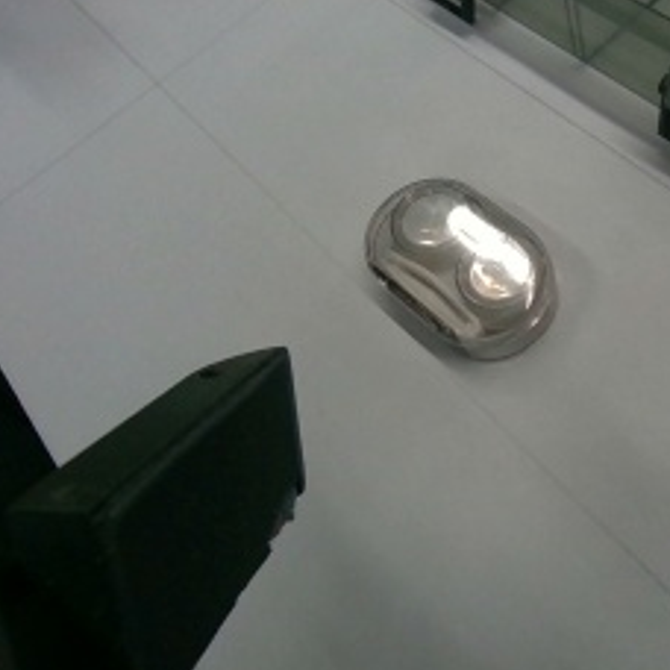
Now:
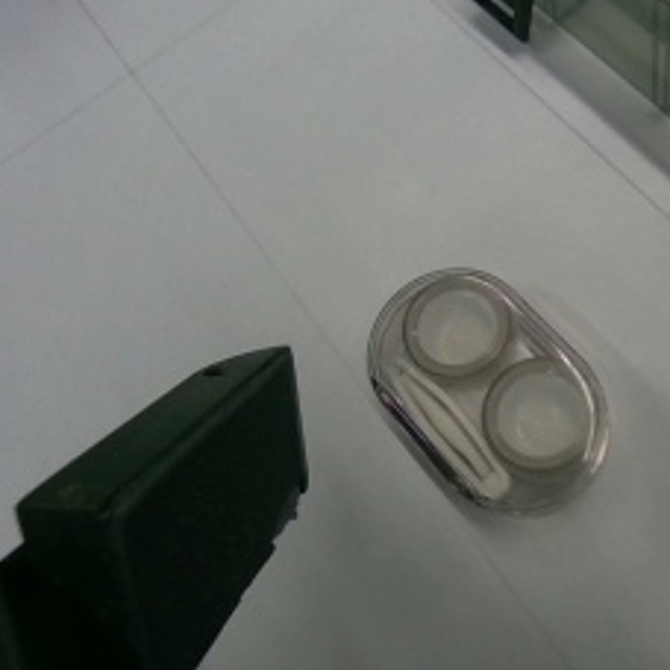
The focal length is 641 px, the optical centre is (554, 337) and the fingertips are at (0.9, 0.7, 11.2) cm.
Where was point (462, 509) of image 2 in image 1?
[447, 363]
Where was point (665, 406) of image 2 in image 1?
[601, 269]
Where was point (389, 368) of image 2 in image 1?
[383, 259]
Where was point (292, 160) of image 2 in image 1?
[294, 132]
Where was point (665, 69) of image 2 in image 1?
[577, 25]
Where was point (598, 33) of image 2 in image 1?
[529, 12]
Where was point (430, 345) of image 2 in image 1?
[413, 235]
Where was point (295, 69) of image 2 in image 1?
[292, 66]
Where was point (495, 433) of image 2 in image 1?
[468, 289]
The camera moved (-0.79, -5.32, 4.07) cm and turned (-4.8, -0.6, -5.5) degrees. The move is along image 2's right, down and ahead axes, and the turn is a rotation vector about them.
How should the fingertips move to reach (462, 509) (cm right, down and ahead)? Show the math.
Match in image 1: (447, 363)
Lens distortion: small
Corrected for the turn = (447, 363) rotated by (4.8, 0.6, 5.5) degrees = (454, 299)
Parallax in y = 299 - 509 = -210 px
Pixels from centre = 299 - 337 = -38 px
Depth = (focal length × move down - pixels from centre × move ahead) / parallax = (641 × (-5.32) - (-38) × 4.07) / (-210) = (-3410.12 - (-154.66)) / (-210) = -3255.46 / (-210) = 15.5 cm
Right of the camera = (x - centre x) × depth / focal length = (462 - 554) × 15.5 / 641 = -2.2 cm
Down from the camera = (y - centre y) × depth / focal length = (509 - 337) × 15.5 / 641 = 4.2 cm
From the fingertips = (right, down, depth) - fingertips = (-2.2, 4.2, 15.5) - (0.9, 0.7, 11.2) = (-3.1, 3.5, 4.3) cm
Between the fingers? no
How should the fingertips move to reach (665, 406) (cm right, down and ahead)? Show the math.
Match in image 1: (601, 269)
Lens distortion: small
Corrected for the turn = (601, 269) rotated by (4.8, 0.6, 5.5) degrees = (617, 219)
Parallax in y = 219 - 406 = -187 px
Pixels from centre = 219 - 337 = -118 px
Depth = (focal length × move down - pixels from centre × move ahead) / parallax = (641 × (-5.32) - (-118) × 4.07) / (-187) = (-3410.12 - (-480.26)) / (-187) = -2929.86 / (-187) = 15.7 cm
Right of the camera = (x - centre x) × depth / focal length = (665 - 554) × 15.7 / 641 = 2.7 cm
Down from the camera = (y - centre y) × depth / focal length = (406 - 337) × 15.7 / 641 = 1.7 cm
From the fingertips = (right, down, depth) - fingertips = (2.7, 1.7, 15.7) - (0.9, 0.7, 11.2) = (1.8, 1.0, 4.5) cm
Between the fingers? no
